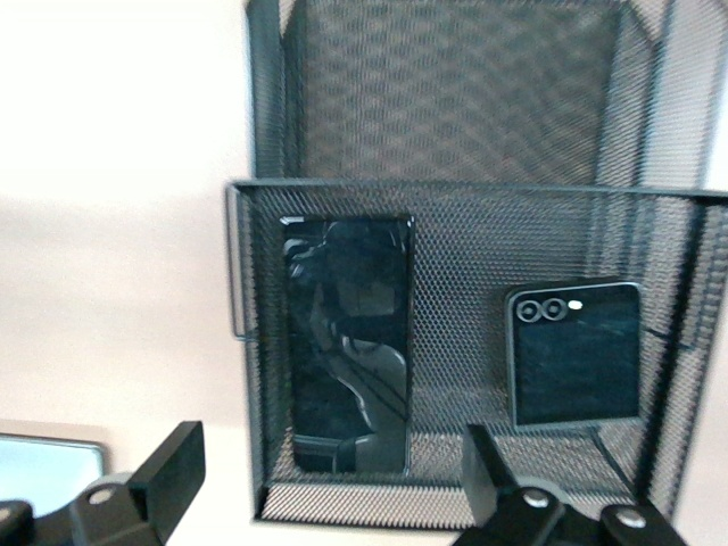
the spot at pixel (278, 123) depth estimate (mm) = 271
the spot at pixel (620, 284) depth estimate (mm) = 237
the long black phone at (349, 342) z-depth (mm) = 247
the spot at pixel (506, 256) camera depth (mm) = 364
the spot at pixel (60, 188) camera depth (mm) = 369
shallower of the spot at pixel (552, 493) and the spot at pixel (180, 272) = spot at pixel (552, 493)
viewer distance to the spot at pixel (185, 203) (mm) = 369
